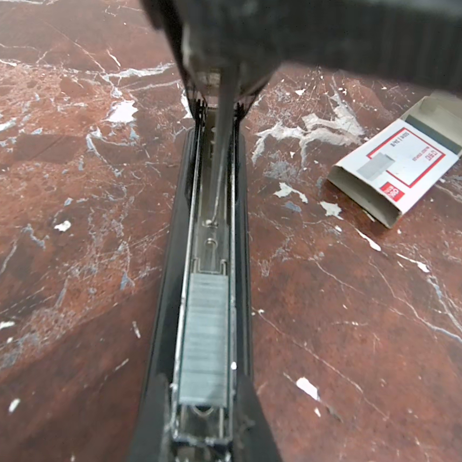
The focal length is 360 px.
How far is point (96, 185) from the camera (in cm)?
17.3
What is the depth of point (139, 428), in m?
0.064
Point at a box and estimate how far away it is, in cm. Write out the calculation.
Pixel: (396, 166)
Endpoints: (388, 126), (439, 178)
Span in pixels = √((439 - 388)² + (178 - 126)²) = 73 px
Physical span ≈ 3.9 cm
Depth = focal length · physical span / span in pixels = 360 · 3.9 / 73 = 19.2 cm
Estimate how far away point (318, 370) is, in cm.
13.3
